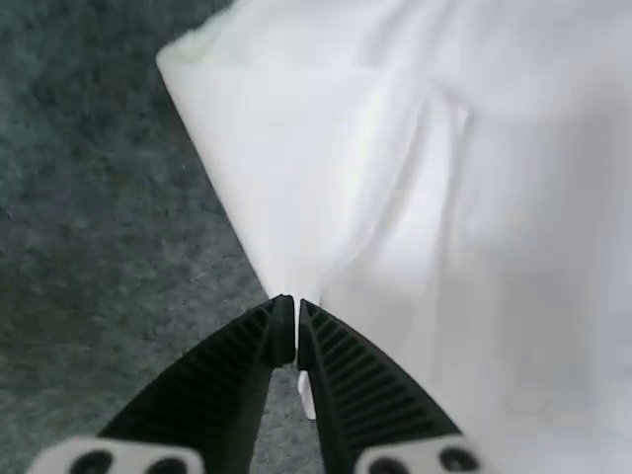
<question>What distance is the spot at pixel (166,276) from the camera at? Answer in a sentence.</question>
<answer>The range from the camera to the spot at pixel (166,276) is 166 millimetres.</answer>
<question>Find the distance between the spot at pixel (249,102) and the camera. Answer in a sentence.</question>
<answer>The camera is separated from the spot at pixel (249,102) by 134 millimetres.</answer>
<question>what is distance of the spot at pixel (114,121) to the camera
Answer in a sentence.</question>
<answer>In this image, the depth of the spot at pixel (114,121) is roughly 143 millimetres.</answer>
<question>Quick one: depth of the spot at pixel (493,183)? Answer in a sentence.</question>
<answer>The spot at pixel (493,183) appears at a camera distance of 146 millimetres.</answer>
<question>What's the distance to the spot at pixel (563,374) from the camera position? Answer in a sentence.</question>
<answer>The spot at pixel (563,374) appears at a camera distance of 175 millimetres.</answer>
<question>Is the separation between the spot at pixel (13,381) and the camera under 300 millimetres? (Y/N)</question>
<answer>Y</answer>
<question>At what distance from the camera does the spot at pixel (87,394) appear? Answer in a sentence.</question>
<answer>The estimated depth of the spot at pixel (87,394) from the camera is 188 millimetres.</answer>
